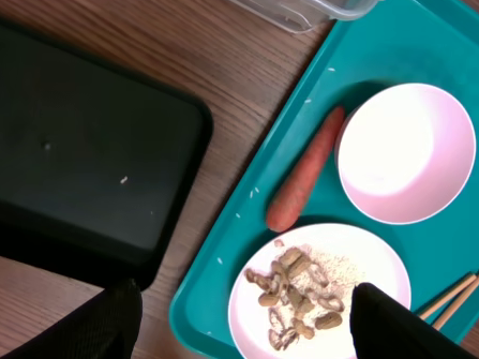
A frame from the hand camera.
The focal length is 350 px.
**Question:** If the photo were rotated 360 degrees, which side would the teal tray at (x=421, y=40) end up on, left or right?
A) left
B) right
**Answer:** B

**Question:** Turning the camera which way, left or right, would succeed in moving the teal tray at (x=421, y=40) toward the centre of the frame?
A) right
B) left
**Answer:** A

